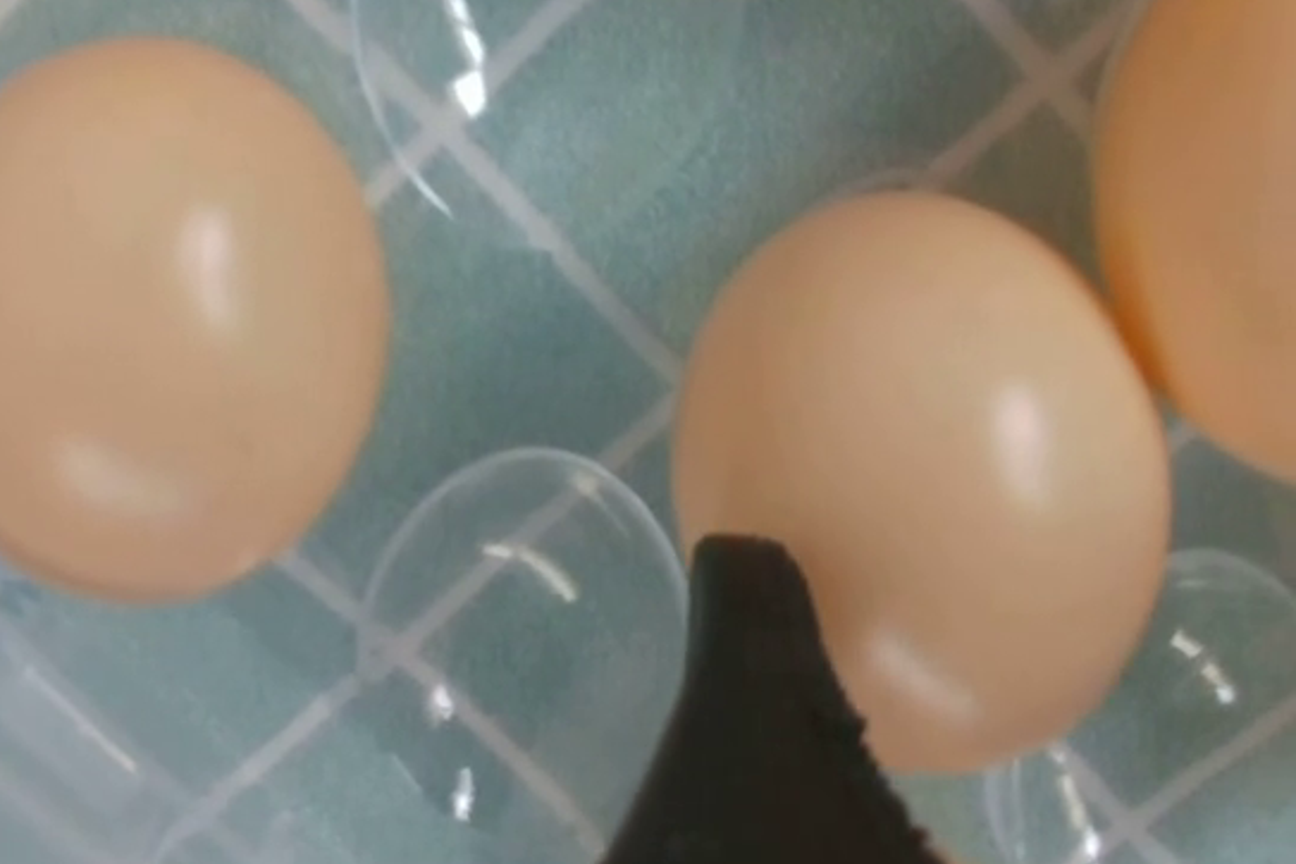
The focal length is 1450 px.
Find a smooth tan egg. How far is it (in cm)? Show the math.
Pixel: (142, 289)
Endpoints: (138, 39), (138, 597)
Size in the image = 597 - 39 = 558 px
Actual size ≈ 4.8 cm
Depth = focal length * actual size / size in the image = 1450 * 4.8 / 558 = 12.5 cm
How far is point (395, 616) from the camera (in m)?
0.176
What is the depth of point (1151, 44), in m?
0.124
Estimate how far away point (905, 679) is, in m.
0.125
